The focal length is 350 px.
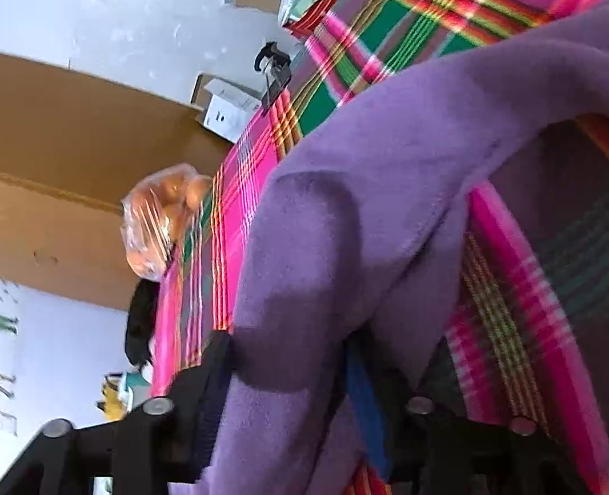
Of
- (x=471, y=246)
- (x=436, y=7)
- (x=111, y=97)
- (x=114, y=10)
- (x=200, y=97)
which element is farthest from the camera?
(x=200, y=97)

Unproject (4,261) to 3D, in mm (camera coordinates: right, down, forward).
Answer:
(-1188, 58, 1014)

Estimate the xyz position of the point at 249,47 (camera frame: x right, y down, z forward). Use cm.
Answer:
(-18.0, -68.4, 105.0)

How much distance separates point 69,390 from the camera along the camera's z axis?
46.47 inches

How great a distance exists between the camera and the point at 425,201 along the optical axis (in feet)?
0.35

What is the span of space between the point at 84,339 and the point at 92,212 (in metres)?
0.81

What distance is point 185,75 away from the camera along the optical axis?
3.670 feet

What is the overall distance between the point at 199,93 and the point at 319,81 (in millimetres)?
1112

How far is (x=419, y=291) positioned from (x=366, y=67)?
5.39 inches

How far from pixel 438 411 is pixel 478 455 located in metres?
0.01

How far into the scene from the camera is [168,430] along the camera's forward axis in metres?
0.07

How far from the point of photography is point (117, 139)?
973 mm

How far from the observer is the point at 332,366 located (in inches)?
4.32

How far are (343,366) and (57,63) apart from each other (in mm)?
1445

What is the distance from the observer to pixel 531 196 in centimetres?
9.0

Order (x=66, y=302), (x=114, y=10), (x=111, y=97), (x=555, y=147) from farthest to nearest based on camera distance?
(x=66, y=302), (x=111, y=97), (x=114, y=10), (x=555, y=147)

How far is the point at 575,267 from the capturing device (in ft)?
0.24

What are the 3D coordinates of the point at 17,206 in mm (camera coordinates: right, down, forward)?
(-849, -122, 779)

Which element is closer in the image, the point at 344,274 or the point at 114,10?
the point at 344,274

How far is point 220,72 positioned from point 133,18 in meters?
0.38

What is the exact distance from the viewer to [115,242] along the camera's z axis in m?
0.99

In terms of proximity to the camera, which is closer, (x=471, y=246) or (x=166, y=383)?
(x=471, y=246)

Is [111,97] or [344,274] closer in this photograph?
[344,274]
